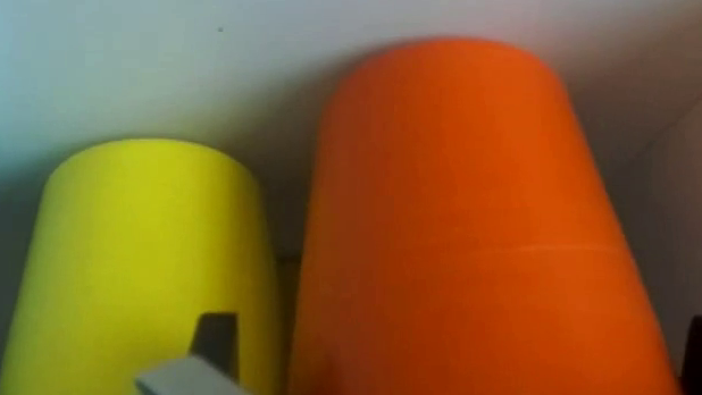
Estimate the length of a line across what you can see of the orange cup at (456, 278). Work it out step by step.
Physical size ≈ 6.9 cm
Edge pixels: (294, 335), (617, 223)
Apparent size = √((617 − 294)² + (335 − 223)²) = 342 px
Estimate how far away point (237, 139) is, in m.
0.212
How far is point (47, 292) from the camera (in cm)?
18.3
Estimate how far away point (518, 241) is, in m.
0.153
